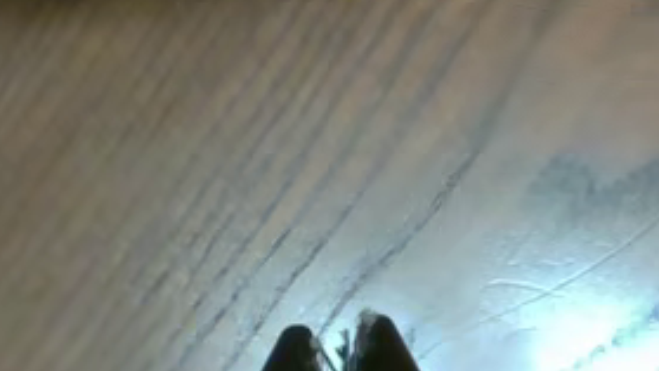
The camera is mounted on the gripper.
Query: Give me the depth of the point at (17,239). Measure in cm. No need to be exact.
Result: 19 cm.
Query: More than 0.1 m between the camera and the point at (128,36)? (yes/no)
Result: Yes.
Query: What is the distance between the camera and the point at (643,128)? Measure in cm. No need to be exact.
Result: 19 cm.
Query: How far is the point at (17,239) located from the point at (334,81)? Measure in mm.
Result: 86 mm.
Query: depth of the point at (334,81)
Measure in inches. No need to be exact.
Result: 7 in.
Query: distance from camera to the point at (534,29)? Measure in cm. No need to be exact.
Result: 18 cm.
